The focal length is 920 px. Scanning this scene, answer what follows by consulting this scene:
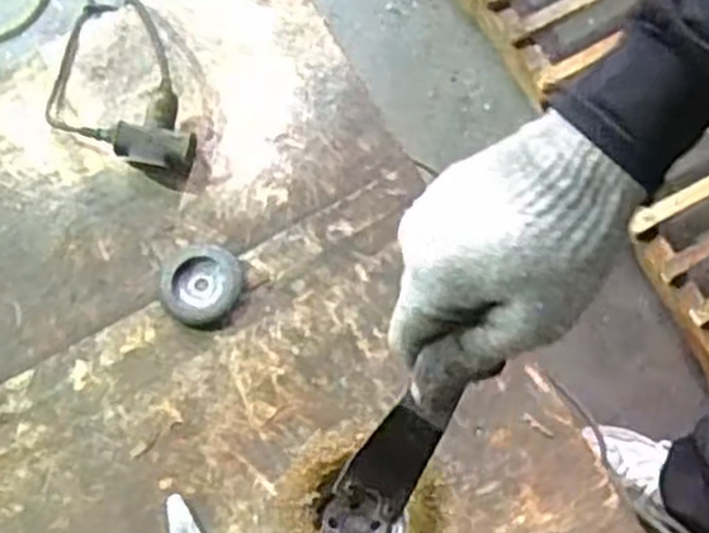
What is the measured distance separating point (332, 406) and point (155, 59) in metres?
0.468

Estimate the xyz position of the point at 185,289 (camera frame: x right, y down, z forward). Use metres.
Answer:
(-0.180, 0.025, 0.992)

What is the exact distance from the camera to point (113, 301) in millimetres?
1010

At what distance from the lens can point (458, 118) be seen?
1.555 meters

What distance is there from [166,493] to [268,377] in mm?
152

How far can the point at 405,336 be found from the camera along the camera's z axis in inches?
15.45

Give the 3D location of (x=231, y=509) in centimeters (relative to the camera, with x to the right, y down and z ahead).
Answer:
(-12.2, 24.1, 91.4)

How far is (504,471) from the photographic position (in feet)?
2.908

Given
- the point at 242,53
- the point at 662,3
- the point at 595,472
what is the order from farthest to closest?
the point at 242,53, the point at 595,472, the point at 662,3

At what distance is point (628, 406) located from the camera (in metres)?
1.399

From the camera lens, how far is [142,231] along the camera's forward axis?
40.62 inches

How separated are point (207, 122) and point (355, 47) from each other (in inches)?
27.12

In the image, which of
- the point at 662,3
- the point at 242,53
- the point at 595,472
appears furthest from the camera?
the point at 242,53

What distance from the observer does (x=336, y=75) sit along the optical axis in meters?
1.066

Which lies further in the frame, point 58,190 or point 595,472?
point 58,190

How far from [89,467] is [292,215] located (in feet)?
1.101

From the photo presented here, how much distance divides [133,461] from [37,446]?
106mm

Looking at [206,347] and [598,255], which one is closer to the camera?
[598,255]

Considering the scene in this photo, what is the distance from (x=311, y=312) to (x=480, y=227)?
24.31 inches

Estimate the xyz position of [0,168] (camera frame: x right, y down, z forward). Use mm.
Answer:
(-406, -112, 1081)

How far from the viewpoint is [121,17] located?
3.719 feet

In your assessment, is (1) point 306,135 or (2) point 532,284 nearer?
(2) point 532,284

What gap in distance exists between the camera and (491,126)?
1549 mm
